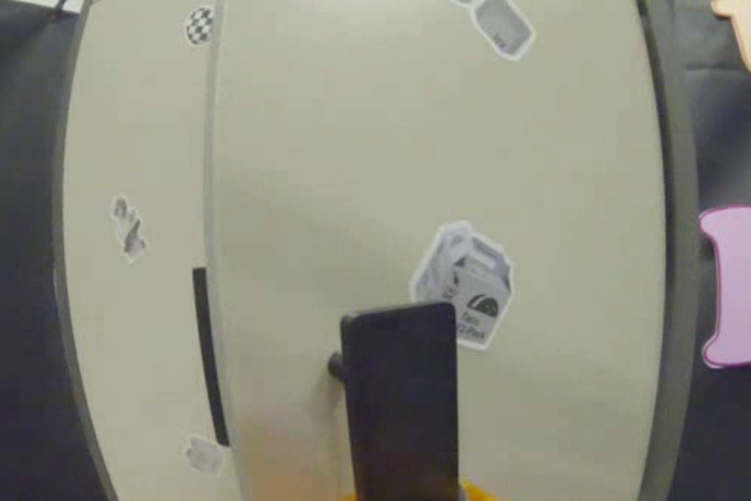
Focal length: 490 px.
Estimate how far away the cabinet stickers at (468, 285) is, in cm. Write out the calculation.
True size ≈ 3.2 cm
Opposite edges: (420, 262), (509, 306)
Size in the image = sqrt((509 - 420)^2 + (306 - 262)^2) = 99 px
Depth = focal length * true size / size in the image = 490 * 3.2 / 99 = 15.8 cm
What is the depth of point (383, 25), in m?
0.14
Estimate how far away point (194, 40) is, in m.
0.15
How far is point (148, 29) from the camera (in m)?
0.16
